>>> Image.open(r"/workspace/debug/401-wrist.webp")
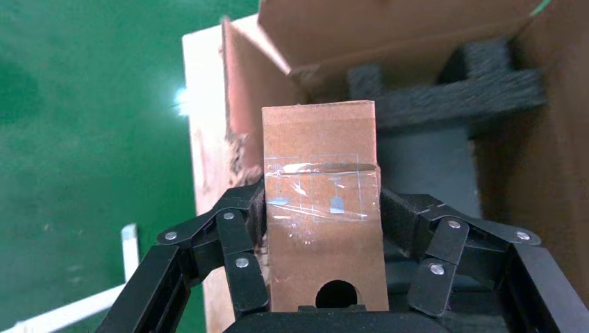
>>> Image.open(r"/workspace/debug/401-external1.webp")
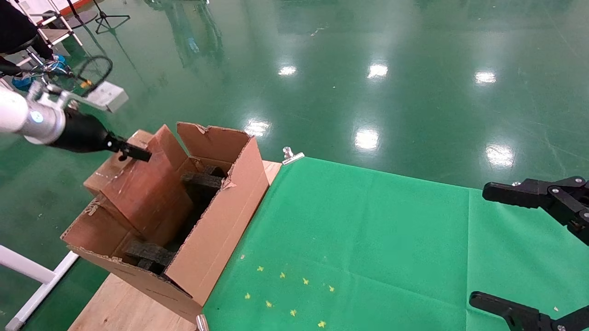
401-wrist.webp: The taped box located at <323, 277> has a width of 5.2cm.
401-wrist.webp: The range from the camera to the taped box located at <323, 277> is 13.7cm.
